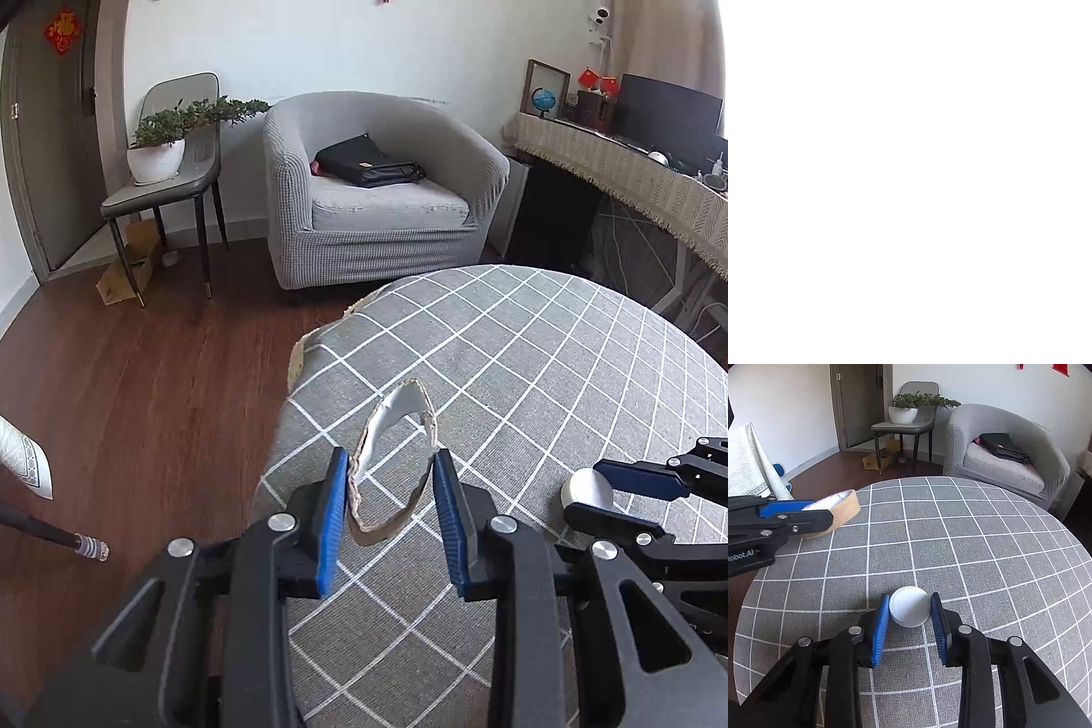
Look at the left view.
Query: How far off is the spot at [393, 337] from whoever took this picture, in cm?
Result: Roughly 22.9 cm.
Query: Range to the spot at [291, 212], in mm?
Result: 813 mm.
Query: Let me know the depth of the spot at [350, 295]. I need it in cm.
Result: About 116.8 cm.
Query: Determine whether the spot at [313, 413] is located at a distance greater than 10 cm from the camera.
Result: Yep.
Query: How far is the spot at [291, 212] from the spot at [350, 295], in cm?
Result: Close to 41.3 cm.
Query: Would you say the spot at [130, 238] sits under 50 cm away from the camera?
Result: Nope.
